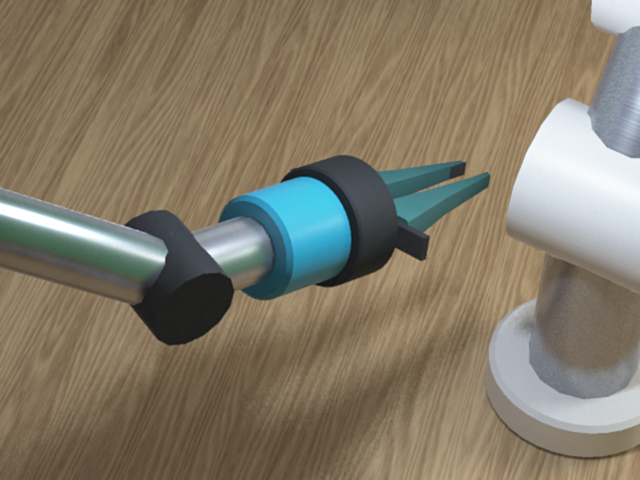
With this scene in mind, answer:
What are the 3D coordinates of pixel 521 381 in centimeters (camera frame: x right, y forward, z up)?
(14.8, 162.2, -10.4)

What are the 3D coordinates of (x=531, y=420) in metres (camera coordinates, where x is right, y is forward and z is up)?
(0.154, 1.607, -0.131)

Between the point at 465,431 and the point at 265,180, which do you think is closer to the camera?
the point at 465,431

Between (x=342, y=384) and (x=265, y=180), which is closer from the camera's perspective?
(x=342, y=384)

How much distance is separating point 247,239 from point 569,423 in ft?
1.21

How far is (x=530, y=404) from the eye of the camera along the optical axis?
1607mm

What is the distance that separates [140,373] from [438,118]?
37.7 centimetres

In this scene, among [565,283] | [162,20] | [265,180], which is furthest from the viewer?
[162,20]

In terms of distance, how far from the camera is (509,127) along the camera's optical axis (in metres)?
1.87

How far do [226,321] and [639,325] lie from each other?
323 millimetres

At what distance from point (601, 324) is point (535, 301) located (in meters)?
0.13

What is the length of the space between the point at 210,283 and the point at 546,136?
1.022ft

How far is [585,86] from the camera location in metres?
1.91

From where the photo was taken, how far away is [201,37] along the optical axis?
1928 millimetres

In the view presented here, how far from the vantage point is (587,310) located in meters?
1.55

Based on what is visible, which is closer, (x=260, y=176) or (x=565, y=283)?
(x=565, y=283)

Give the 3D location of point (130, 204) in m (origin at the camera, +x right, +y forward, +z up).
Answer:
(-0.152, 1.779, 0.029)

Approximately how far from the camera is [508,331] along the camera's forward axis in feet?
5.43

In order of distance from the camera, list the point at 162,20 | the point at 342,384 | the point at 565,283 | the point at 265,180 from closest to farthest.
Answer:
the point at 565,283 → the point at 342,384 → the point at 265,180 → the point at 162,20

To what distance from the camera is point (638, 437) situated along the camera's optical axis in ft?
5.31

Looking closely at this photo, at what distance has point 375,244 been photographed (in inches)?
54.71

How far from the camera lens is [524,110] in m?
1.88

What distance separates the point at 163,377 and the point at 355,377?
14.4 centimetres
